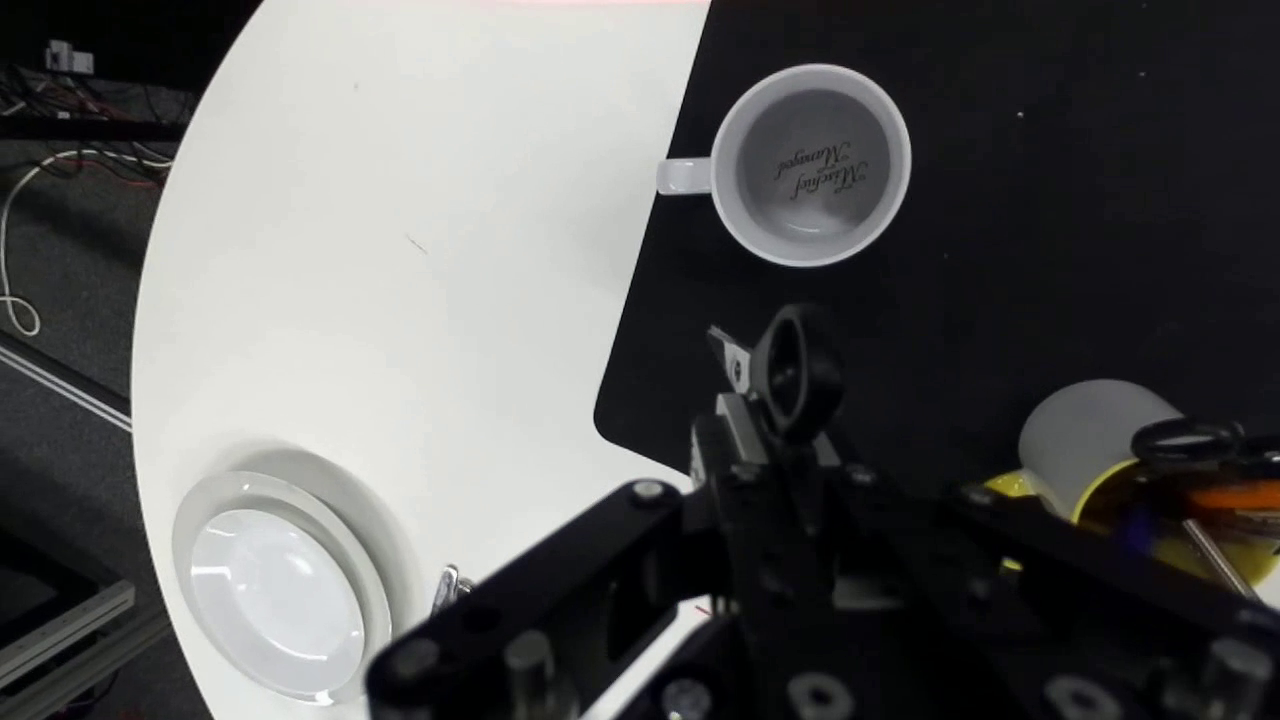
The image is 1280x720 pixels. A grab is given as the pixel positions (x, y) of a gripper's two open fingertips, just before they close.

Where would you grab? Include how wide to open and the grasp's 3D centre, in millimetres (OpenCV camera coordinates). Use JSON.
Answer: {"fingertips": [[787, 53], [801, 123]], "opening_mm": 33, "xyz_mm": [79, -129, 327]}

